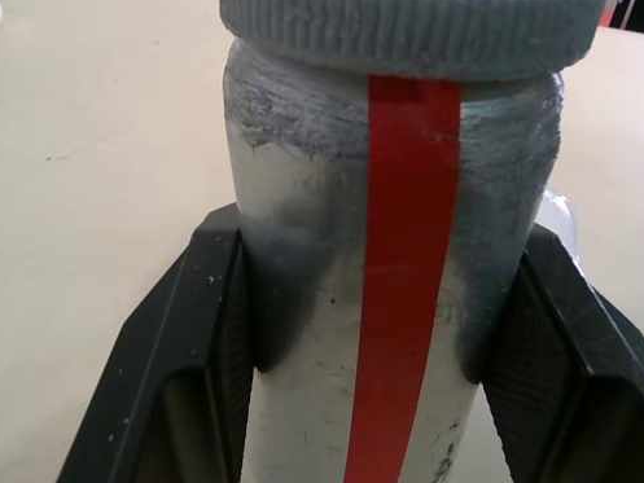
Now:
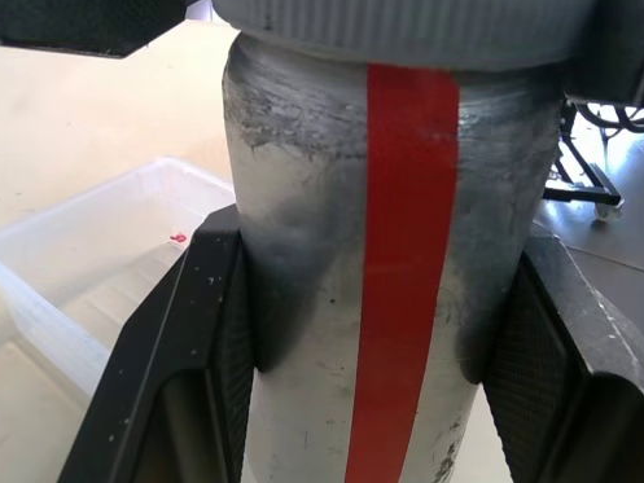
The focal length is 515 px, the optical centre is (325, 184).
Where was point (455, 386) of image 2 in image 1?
on the gripper
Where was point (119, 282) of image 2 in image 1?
hidden
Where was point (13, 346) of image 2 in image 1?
hidden
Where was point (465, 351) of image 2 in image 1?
on the gripper
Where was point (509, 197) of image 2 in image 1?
on the gripper
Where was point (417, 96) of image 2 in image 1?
moved
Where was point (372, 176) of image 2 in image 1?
moved
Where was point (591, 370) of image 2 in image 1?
on the gripper
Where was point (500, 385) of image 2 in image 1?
on the gripper
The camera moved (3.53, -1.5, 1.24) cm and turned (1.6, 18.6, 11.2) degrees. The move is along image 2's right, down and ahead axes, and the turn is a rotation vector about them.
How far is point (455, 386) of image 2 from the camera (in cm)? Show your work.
Same point in image 1: it moves with the camera, so can't triangulate
Estimated depth ≈ 7.7 cm
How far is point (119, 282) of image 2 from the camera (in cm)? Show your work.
Same point in image 1: hidden, so can't triangulate
Estimated depth ≈ 23.9 cm
